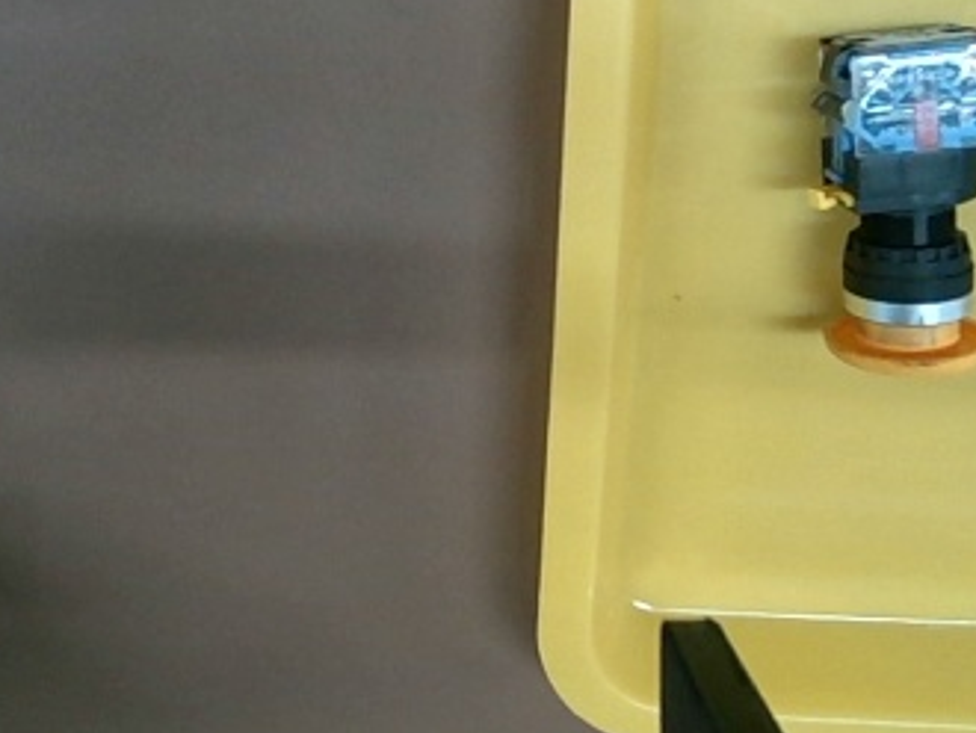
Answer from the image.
(1) As seen by the hand camera, should the hand move up or down to line up on the yellow tray at <631, 104>?
Solution: up
(2) right of the claw: the yellow tray at <631, 104>? Write 1 for yes and 0 for no.
Solution: 1
(3) What is the depth gap between the gripper fingertips and the yellow tray at <631, 104>, along the approach direction only?
Solution: approximately 108 mm
